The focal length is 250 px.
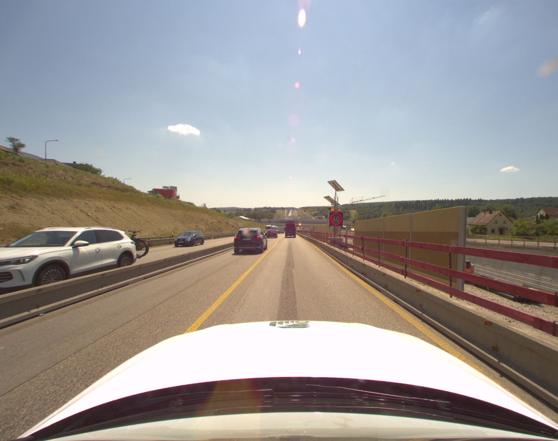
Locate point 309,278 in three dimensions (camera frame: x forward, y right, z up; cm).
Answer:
(740, 95, -175)

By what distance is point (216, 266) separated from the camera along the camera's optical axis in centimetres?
1032

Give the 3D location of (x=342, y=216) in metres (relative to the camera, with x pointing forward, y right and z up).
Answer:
(25.21, 6.65, 0.37)

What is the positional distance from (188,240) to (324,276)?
1852 centimetres

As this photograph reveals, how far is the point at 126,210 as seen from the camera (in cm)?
3365

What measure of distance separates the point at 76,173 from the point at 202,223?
23.7 m

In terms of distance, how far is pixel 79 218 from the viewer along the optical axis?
78.0ft

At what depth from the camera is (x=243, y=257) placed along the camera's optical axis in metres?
13.3

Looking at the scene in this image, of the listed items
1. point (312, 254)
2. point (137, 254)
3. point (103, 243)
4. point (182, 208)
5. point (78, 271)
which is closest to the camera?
point (78, 271)

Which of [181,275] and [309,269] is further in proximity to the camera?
[309,269]

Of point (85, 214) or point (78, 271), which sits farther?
point (85, 214)

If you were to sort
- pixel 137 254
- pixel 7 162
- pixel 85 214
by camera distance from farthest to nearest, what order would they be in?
pixel 7 162 > pixel 85 214 > pixel 137 254

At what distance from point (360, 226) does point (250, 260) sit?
20686mm

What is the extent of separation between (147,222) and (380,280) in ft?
115

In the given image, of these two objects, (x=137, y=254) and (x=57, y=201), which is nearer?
(x=137, y=254)

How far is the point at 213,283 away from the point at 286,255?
287 inches

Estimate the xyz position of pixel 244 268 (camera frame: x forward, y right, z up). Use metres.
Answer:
(9.67, -1.31, -1.85)

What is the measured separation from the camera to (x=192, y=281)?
23.9 feet

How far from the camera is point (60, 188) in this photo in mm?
26878

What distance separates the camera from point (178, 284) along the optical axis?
690 centimetres

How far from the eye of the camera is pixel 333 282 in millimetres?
6836

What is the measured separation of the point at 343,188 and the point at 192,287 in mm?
22047

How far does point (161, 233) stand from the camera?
3397 cm
